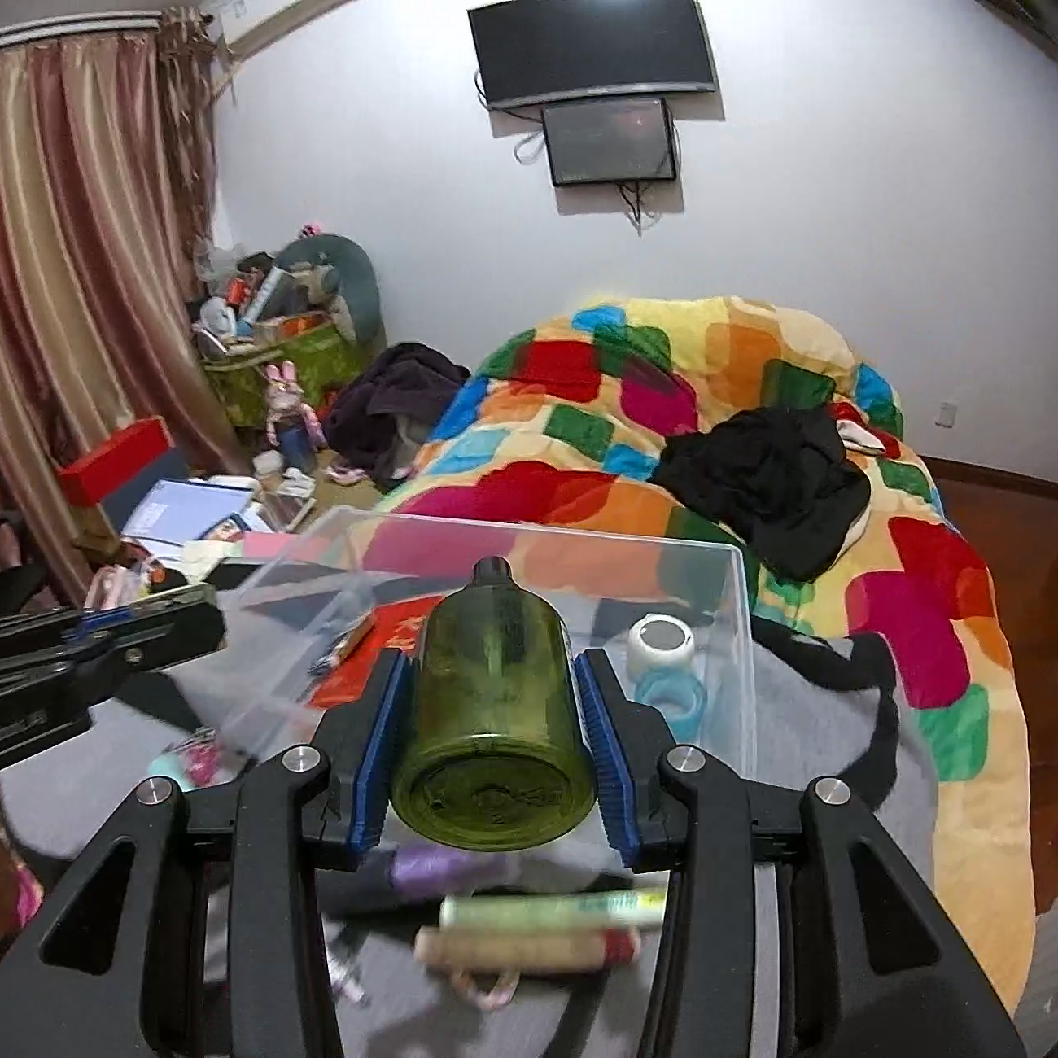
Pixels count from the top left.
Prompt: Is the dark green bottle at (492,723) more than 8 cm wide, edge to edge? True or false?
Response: False.

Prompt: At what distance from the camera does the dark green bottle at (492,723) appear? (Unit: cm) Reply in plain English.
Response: The estimated depth of the dark green bottle at (492,723) from the camera is 8.6 cm.

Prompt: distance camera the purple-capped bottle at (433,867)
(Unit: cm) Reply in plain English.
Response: The z-distance from the camera to the purple-capped bottle at (433,867) is 15.7 cm.

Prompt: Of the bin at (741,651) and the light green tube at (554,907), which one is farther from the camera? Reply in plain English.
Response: Of the light green tube at (554,907) and the bin at (741,651), the camera is farther from the bin.

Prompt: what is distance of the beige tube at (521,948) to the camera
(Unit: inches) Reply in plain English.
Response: The beige tube at (521,948) lies at roughly 5.3 in from the camera.

